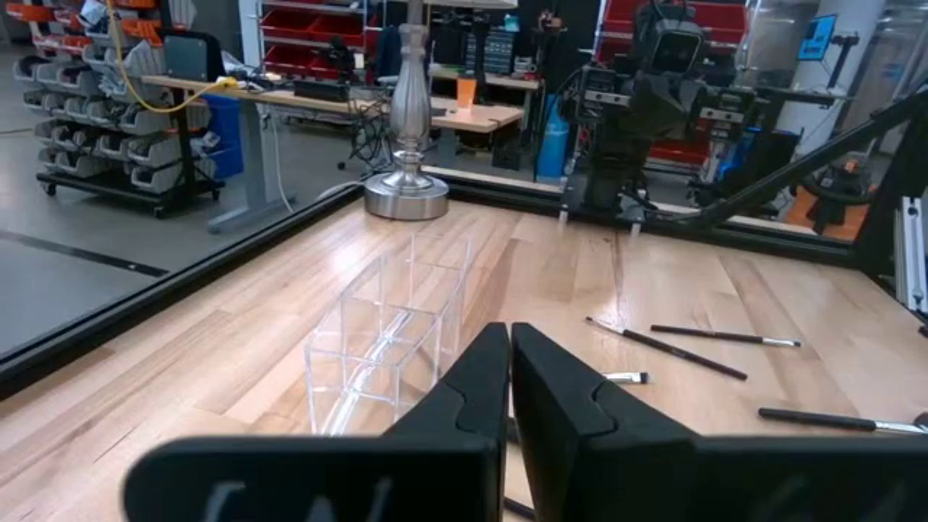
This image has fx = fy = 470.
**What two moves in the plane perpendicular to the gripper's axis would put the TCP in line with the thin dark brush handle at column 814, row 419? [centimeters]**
right: 24.4 cm / down: 16.8 cm

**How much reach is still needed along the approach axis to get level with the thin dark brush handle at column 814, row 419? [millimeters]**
186 mm

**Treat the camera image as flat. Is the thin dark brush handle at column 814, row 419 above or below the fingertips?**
below

